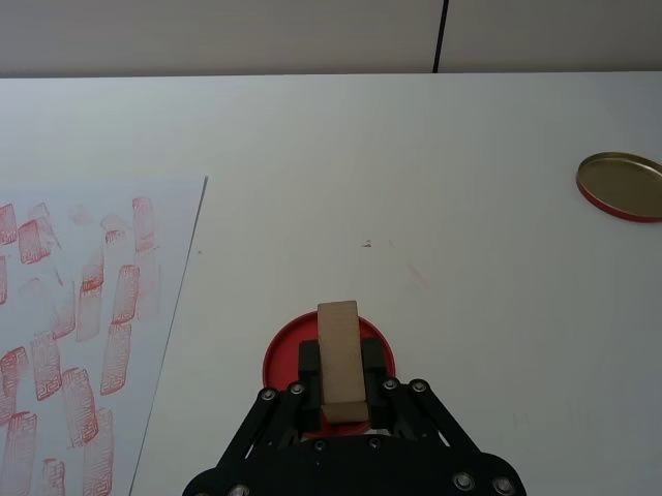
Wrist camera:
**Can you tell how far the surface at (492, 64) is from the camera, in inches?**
Approximately 15.1in

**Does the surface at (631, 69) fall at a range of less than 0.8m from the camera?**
Yes

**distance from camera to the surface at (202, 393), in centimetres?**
Approximately 21.3cm

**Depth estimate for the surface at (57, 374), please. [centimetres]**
Approximately 21.9cm

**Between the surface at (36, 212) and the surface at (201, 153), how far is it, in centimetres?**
Approximately 12.4cm

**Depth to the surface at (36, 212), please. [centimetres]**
Approximately 29.1cm

